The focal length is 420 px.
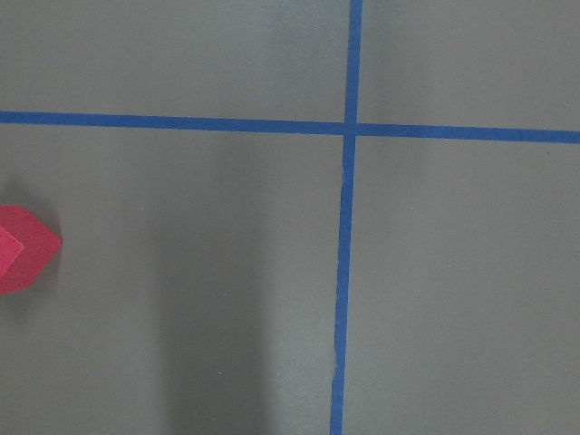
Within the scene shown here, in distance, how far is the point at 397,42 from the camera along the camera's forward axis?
34.0 cm

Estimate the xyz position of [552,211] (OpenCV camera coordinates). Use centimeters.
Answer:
(21.4, -0.4, 34.0)

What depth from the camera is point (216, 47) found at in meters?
0.345

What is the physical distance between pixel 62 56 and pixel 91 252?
0.546ft

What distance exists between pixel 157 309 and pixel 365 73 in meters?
0.262

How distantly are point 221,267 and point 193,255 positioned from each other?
2.6 centimetres

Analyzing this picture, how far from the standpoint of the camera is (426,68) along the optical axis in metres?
0.340

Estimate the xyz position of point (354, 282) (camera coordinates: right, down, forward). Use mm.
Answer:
(54, 55, 347)

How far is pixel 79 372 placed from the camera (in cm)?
35.6

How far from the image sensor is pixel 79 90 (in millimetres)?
350

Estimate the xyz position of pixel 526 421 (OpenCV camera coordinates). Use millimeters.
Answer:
(196, 171, 345)

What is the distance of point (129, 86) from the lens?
0.348 metres

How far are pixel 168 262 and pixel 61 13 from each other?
22.7 cm

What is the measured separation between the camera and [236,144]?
347mm

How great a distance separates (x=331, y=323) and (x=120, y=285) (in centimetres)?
18.1

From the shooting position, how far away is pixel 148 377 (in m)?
0.354

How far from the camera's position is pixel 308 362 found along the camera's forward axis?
1.147 ft

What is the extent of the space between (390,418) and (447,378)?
2.28 inches
